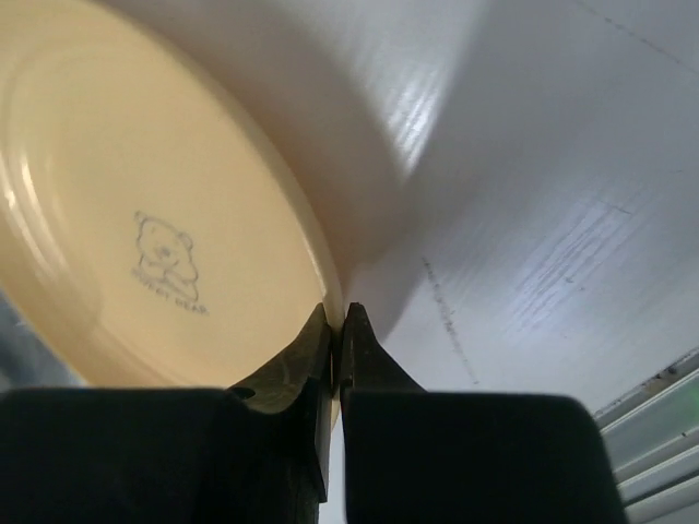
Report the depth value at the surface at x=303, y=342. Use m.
The depth is 0.104 m.
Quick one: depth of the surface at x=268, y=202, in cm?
14.2 cm, roughly.
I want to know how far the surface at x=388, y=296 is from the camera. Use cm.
Around 16.1 cm.
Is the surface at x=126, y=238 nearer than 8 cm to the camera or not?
no
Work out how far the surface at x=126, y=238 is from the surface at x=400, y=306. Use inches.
Close to 4.7 in.
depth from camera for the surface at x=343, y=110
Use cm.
12.8 cm, roughly.
